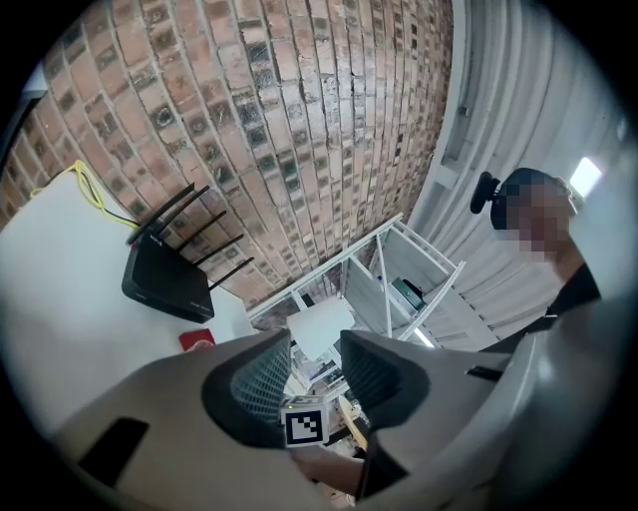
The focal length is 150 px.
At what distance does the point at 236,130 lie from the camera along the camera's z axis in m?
0.298

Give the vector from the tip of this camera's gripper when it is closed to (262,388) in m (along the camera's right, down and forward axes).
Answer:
(-0.038, 0.020, -0.047)

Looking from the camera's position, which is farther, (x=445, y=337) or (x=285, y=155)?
(x=445, y=337)

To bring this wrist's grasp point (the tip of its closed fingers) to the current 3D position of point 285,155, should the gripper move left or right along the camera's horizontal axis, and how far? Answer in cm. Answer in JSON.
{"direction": "left", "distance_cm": 10.8}

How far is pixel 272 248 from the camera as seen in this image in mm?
667

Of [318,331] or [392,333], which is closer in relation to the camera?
[318,331]

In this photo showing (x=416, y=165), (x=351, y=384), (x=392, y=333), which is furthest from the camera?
(x=392, y=333)

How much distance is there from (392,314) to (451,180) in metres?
1.409

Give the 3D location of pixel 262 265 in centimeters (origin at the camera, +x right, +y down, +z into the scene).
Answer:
(-26.6, 6.5, 70.6)

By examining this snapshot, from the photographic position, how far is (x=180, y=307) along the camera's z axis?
0.891 feet

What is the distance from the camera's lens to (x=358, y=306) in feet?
5.089

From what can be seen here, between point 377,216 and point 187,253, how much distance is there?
43.94 inches

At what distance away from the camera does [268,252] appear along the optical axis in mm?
670

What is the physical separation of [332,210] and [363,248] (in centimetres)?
68.5

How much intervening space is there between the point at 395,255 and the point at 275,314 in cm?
119.1

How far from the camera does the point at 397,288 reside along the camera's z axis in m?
0.910

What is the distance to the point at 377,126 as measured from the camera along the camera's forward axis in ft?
1.688

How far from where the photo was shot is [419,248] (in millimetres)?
1015

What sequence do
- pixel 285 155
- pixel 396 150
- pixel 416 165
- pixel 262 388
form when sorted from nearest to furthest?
pixel 262 388 < pixel 285 155 < pixel 396 150 < pixel 416 165

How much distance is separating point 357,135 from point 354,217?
0.463m

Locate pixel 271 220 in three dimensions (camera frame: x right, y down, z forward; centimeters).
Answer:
(-17.8, -12.7, 56.6)

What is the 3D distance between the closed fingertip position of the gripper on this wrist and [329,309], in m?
0.368

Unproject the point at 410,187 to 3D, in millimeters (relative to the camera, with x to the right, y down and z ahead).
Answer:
(753, -532, 1056)

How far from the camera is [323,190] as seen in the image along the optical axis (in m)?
0.612

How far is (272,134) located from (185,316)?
552mm

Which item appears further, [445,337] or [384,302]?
[445,337]

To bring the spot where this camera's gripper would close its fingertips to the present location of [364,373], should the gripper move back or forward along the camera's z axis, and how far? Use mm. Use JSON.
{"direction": "back", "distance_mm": 38}
